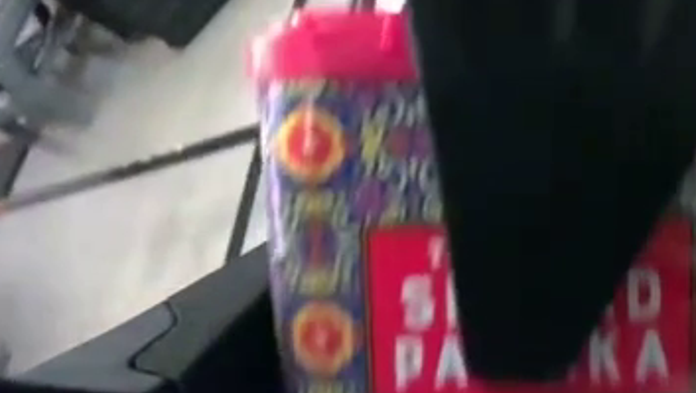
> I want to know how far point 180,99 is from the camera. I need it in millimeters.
2862mm
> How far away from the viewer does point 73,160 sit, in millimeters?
3350mm
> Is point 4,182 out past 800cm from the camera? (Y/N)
N
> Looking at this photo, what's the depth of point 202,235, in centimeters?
230.1cm
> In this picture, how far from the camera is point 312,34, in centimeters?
6.4cm
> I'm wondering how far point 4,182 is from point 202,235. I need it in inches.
79.0in
